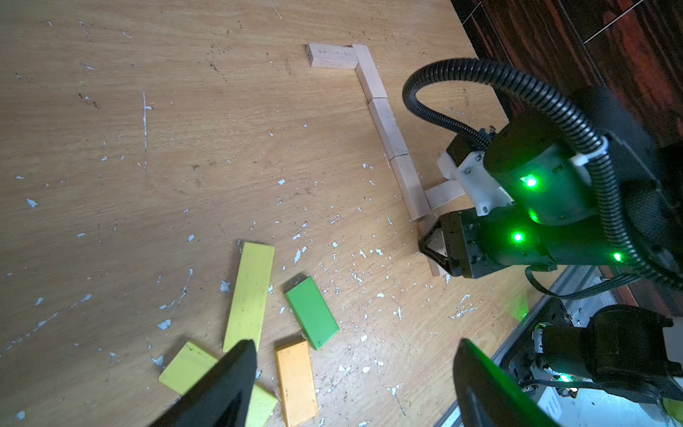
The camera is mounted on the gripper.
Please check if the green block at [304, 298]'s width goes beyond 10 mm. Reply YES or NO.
YES
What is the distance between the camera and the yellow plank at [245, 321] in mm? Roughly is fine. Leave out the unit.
213
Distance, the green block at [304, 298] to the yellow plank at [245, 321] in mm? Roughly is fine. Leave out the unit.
55
